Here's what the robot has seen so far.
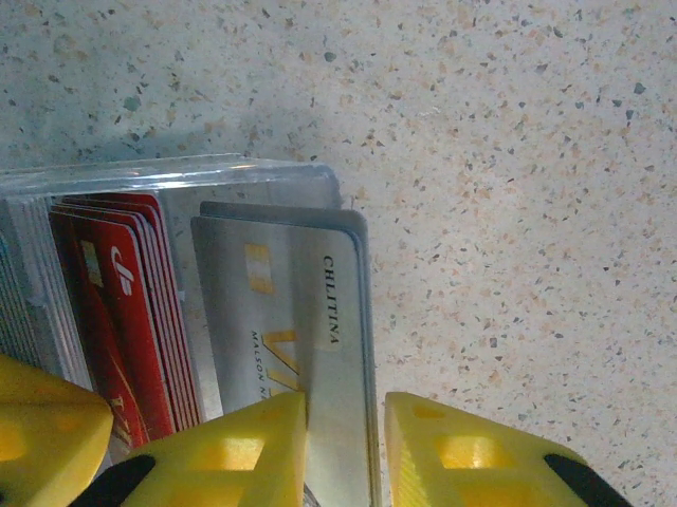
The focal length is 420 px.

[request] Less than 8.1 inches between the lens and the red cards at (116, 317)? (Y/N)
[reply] Y.
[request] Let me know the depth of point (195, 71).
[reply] About 5.0 inches.
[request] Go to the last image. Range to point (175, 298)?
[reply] About 3.3 inches.
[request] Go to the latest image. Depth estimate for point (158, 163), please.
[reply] About 5.1 inches.
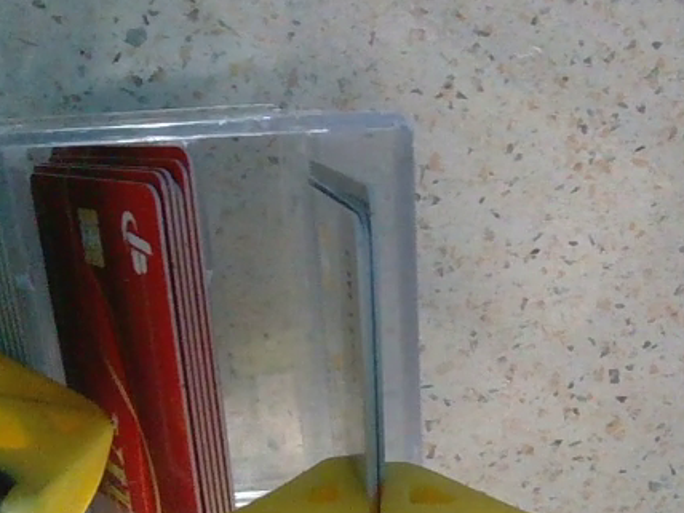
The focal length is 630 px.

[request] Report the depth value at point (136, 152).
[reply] About 4.2 inches.
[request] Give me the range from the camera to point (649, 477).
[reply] About 7.2 inches.
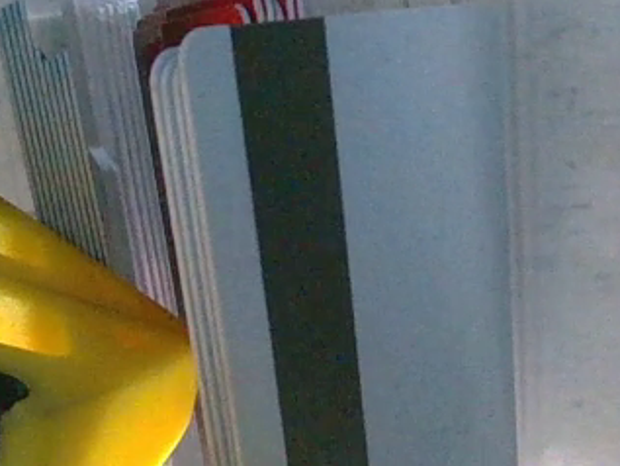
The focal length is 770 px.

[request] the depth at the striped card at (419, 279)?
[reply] About 3.7 inches.
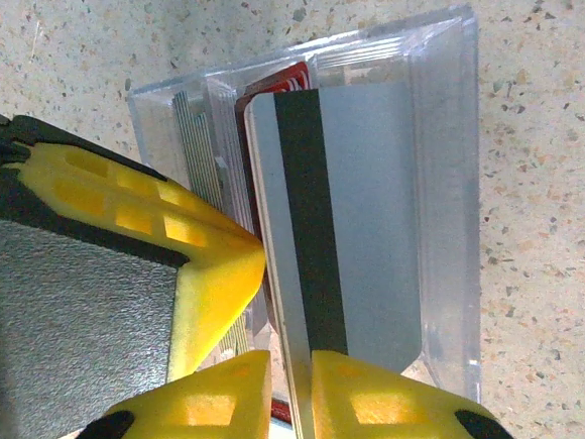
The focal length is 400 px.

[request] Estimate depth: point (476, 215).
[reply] About 5.5 inches.
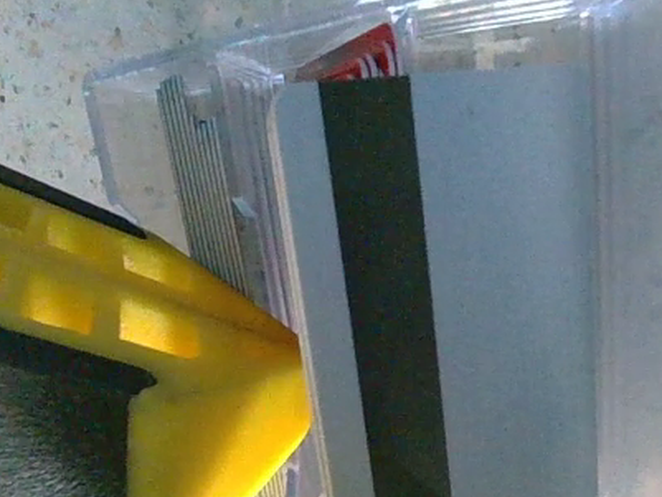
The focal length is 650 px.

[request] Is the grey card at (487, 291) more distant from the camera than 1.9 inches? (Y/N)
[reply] Y.
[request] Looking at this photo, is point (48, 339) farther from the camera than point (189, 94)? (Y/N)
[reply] N.
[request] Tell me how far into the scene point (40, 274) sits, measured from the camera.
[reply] About 3.1 inches.
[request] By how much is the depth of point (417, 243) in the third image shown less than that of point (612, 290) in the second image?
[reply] 3.0 inches.
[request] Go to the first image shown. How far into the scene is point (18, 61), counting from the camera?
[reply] About 4.7 inches.
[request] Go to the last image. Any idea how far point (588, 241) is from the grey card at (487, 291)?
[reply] About 1.4 inches.
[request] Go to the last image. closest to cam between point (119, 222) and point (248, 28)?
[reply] Point (119, 222).
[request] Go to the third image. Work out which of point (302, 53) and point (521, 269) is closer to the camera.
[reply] Point (302, 53).
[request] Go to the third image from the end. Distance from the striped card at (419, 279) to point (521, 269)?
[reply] About 2.0 inches.
